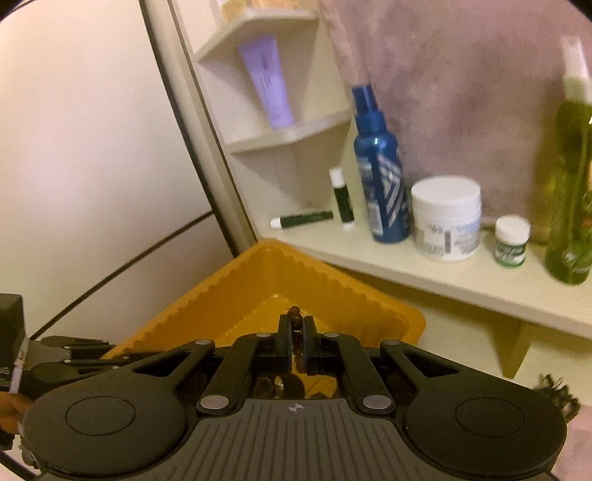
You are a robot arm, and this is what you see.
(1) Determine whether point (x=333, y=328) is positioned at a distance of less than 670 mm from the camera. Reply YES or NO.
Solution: YES
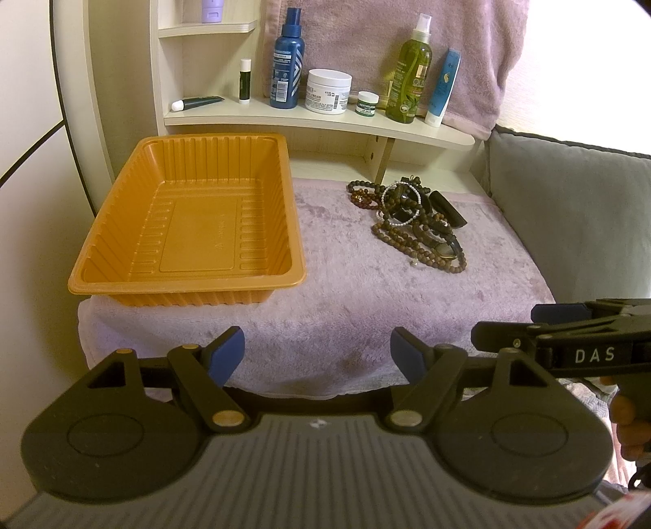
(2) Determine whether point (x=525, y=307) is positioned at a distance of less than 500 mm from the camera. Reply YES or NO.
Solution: YES
